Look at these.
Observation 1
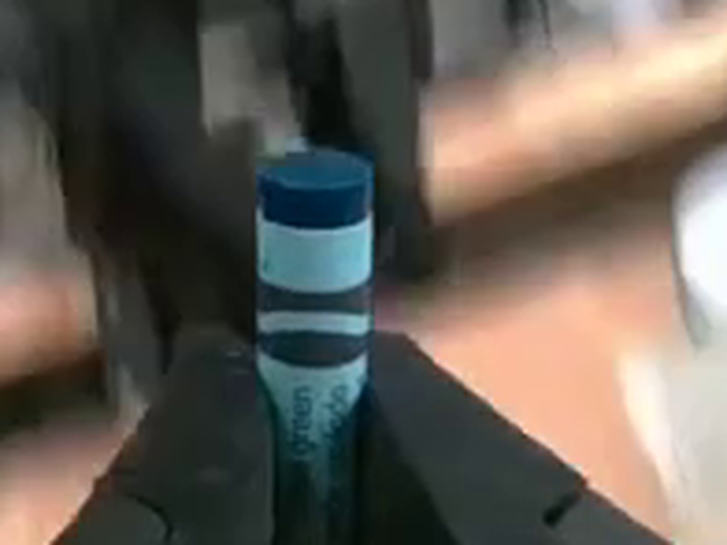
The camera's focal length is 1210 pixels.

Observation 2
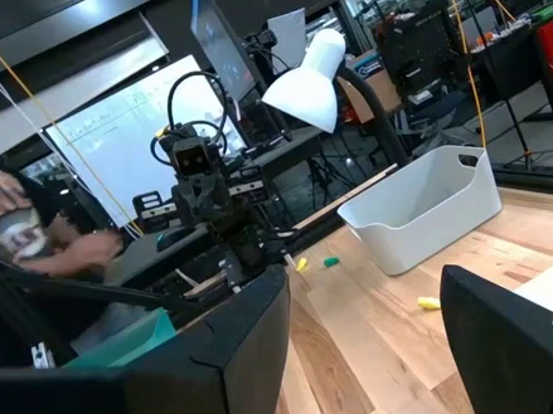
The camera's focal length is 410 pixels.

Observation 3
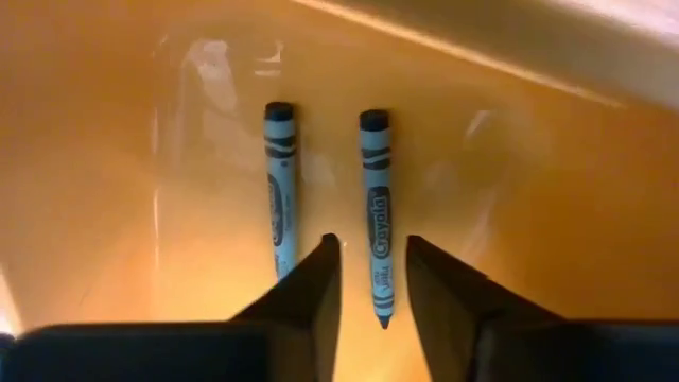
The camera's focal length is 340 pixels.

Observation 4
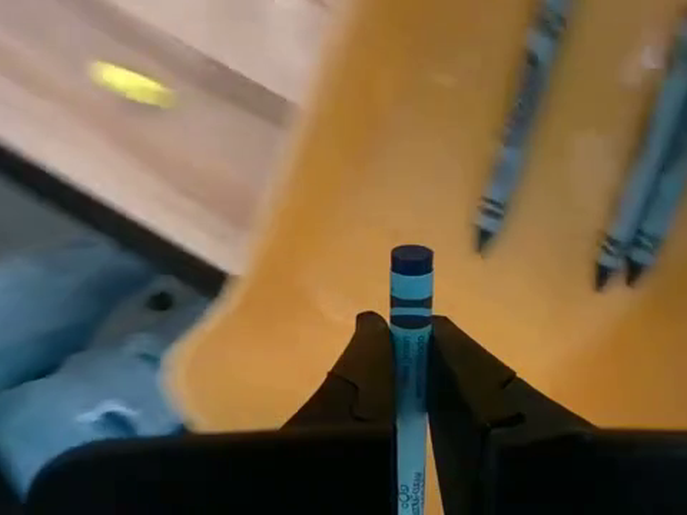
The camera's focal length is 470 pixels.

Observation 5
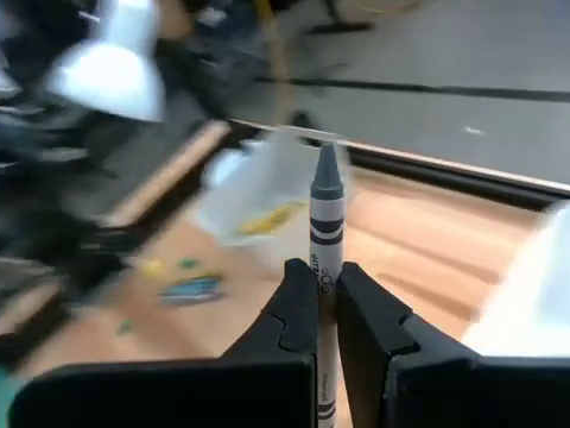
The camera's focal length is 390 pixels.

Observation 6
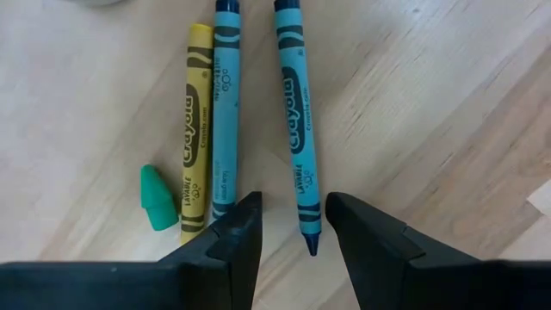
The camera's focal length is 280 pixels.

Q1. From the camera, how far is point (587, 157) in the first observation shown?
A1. 70.0cm

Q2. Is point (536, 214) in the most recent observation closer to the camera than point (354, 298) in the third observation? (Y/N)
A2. Y

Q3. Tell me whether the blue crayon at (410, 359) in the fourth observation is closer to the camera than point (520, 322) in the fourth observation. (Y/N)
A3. Y

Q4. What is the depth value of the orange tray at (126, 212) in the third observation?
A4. 11.1cm

